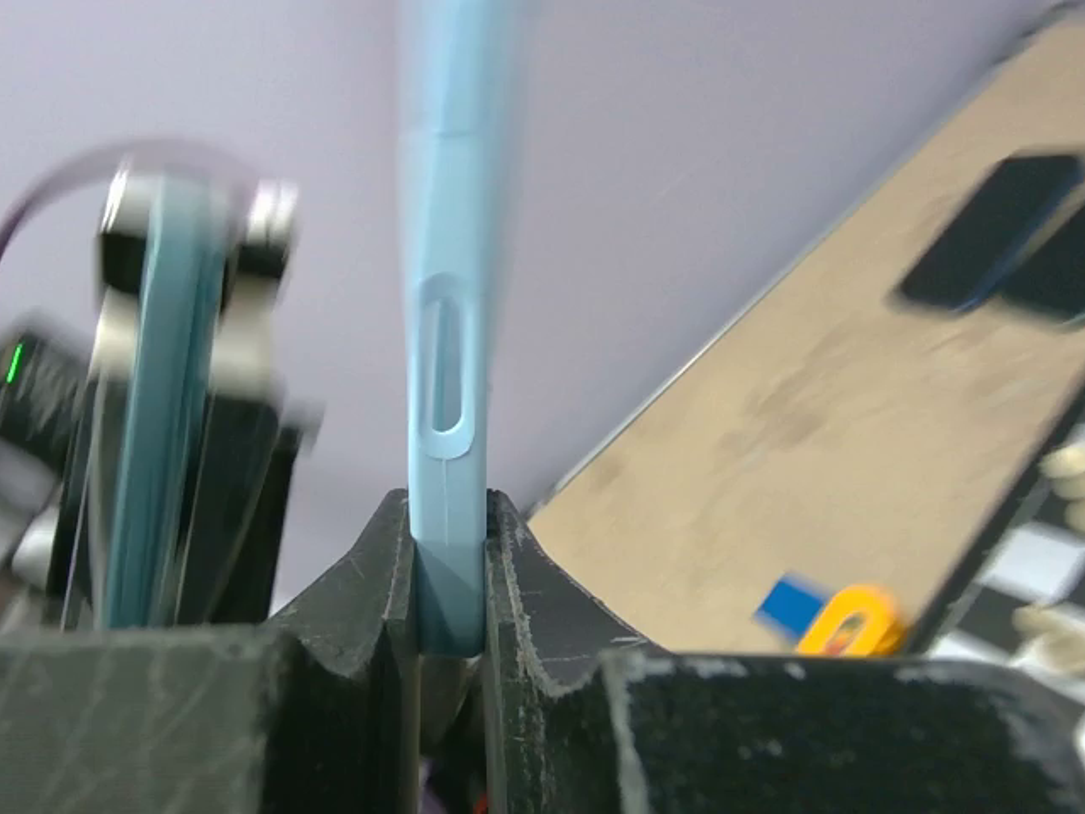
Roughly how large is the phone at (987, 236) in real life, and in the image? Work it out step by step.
Real size ≈ 14.3 cm
Endpoints: (931, 306), (1054, 154)
Size in pixels = √((1054 - 931)² + (306 - 154)²) = 196 px
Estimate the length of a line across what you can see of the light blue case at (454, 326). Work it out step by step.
Real size ≈ 1.2 cm
Endpoints: (408, 324), (491, 328)
Size in pixels = √((491 - 408)² + (328 - 324)²) = 83 px
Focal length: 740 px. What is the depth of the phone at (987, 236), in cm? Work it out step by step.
Depth = focal length · real size / size in pixels = 740 · 14.3 / 196 = 54.0 cm
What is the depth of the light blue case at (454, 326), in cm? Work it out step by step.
Depth = focal length · real size / size in pixels = 740 · 1.2 / 83 = 10.7 cm
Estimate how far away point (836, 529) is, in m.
0.497
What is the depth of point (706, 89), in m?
0.674
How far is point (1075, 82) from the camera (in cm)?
57.3
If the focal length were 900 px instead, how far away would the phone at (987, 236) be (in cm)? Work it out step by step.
Depth = focal length · real size / size in pixels = 900 · 14.3 / 196 = 65.7 cm
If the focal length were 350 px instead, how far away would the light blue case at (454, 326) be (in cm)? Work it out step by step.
Depth = focal length · real size / size in pixels = 350 · 1.2 / 83 = 5.1 cm
